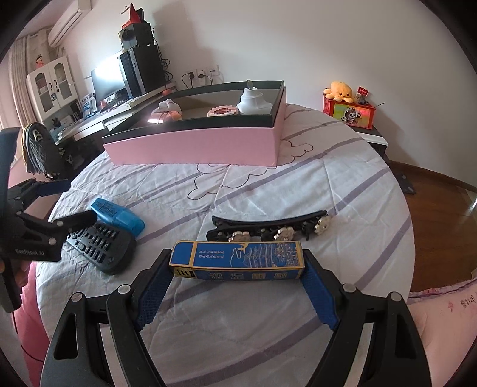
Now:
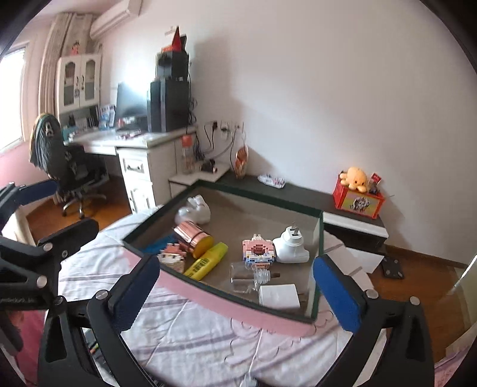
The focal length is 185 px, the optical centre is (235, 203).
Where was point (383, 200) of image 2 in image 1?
[374, 109]
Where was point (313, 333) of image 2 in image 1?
[291, 161]
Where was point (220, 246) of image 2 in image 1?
hidden
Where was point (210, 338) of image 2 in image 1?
[174, 181]
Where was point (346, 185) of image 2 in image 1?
[332, 98]
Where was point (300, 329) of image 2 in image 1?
[264, 140]
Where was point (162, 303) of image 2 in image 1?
[136, 172]
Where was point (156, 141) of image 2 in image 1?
[138, 101]
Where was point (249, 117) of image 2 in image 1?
[221, 59]
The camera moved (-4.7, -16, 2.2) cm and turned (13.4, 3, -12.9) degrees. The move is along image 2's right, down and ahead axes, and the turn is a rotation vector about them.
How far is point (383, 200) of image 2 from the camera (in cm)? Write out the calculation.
In image 1: (374, 109)
Lens distortion: too large to triangulate
Depth ≈ 88.9 cm
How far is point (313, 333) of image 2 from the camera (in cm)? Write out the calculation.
In image 1: (291, 161)
Lens distortion: too large to triangulate
Depth ≈ 18.1 cm
